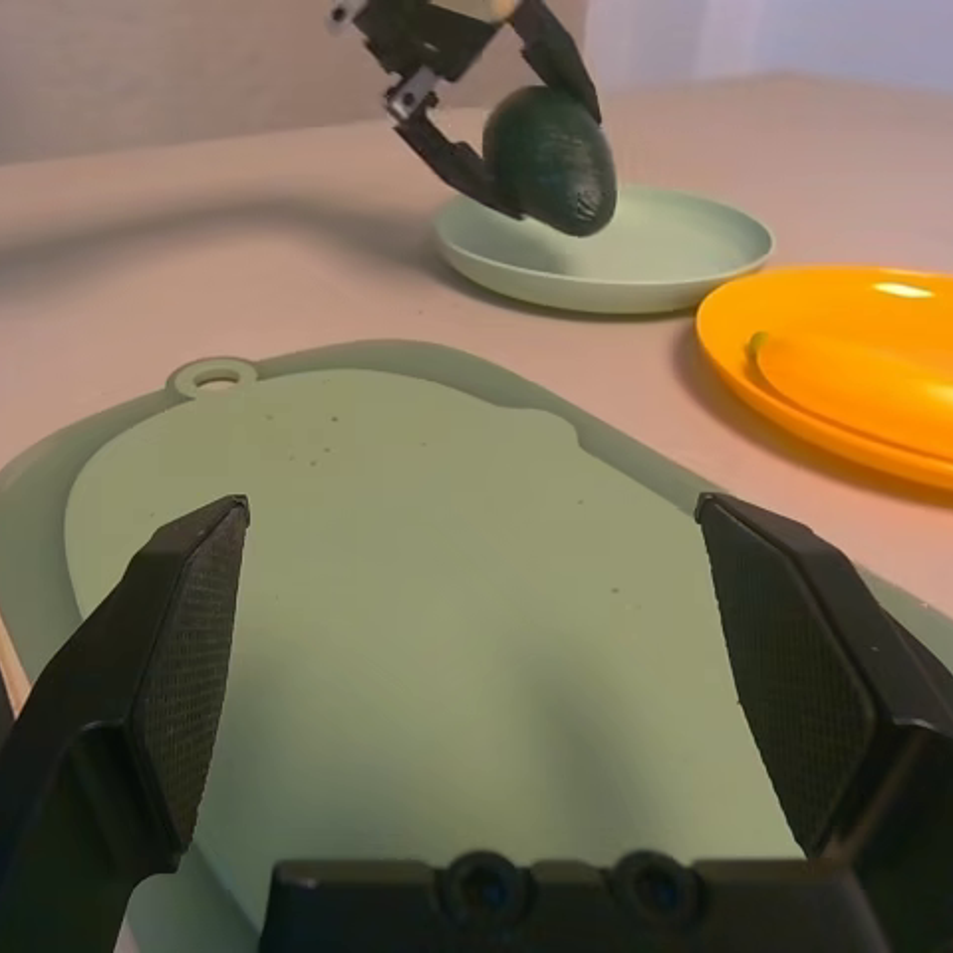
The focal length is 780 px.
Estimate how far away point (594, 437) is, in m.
0.30
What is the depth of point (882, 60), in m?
1.06
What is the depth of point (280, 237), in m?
0.49
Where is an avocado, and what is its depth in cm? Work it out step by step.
Pixel: (548, 157)
Endpoints: (499, 105), (610, 216)
Apparent span = √((610 − 499)² + (216 − 105)²) = 157 px
True span ≈ 8.1 cm
Depth = focal length × true span / apparent span = 780 × 8.1 / 157 = 40.2 cm
